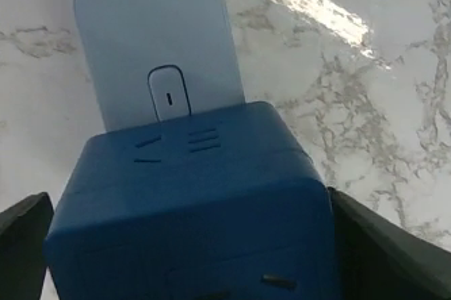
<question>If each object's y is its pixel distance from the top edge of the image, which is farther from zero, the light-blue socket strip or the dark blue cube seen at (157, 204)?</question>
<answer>the dark blue cube</answer>
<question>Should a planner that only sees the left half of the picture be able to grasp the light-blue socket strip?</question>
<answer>yes</answer>
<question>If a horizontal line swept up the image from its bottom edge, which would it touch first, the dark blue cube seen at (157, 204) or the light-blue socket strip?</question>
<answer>the dark blue cube</answer>
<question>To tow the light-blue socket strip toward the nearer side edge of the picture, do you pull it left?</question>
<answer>yes</answer>
